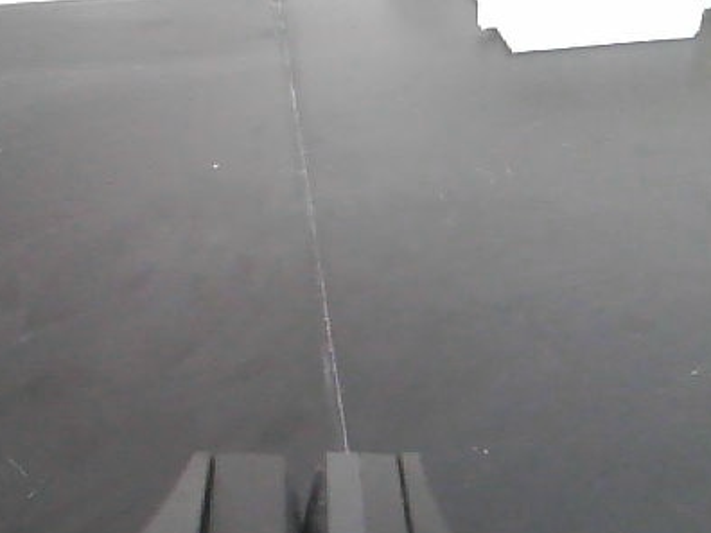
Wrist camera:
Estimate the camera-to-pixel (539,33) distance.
That's 0.608 m.
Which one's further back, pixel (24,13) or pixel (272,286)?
The farther one is pixel (24,13).
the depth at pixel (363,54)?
Approximately 0.629 m.
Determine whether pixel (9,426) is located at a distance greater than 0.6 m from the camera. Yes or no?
no
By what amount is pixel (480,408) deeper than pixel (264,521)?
Something like 0.222 m.
